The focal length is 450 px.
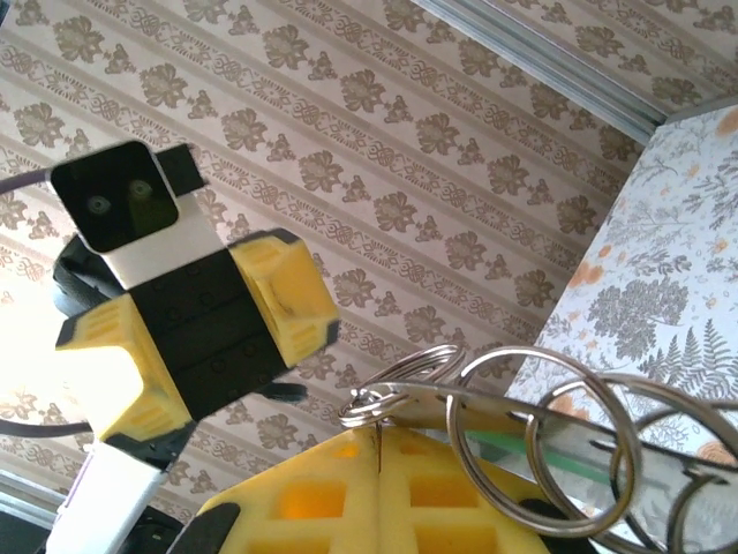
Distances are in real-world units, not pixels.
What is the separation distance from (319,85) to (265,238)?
576 mm

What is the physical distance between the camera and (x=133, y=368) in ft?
0.42

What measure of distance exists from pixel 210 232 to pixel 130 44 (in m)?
0.63

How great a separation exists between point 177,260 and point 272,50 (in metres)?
0.60

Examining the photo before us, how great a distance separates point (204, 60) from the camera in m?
0.68

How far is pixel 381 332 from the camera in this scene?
0.76m

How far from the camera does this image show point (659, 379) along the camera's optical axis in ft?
1.49

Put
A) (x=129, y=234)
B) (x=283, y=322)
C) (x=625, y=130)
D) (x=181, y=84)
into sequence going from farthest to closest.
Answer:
1. (x=625, y=130)
2. (x=181, y=84)
3. (x=129, y=234)
4. (x=283, y=322)

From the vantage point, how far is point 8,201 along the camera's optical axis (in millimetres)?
686

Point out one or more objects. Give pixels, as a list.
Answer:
- ring (404, 398)

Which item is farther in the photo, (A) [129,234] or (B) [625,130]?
(B) [625,130]

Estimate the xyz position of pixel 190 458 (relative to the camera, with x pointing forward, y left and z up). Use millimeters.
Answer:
(769, 312, -313)

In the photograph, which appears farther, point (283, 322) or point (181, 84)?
point (181, 84)

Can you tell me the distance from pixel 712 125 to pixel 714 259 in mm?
217

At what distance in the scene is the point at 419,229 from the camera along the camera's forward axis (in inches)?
29.26

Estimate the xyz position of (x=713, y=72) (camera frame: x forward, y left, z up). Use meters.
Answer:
(0.573, -0.439, 0.263)

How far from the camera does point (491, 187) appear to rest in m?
0.74

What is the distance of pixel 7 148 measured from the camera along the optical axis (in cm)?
67.6
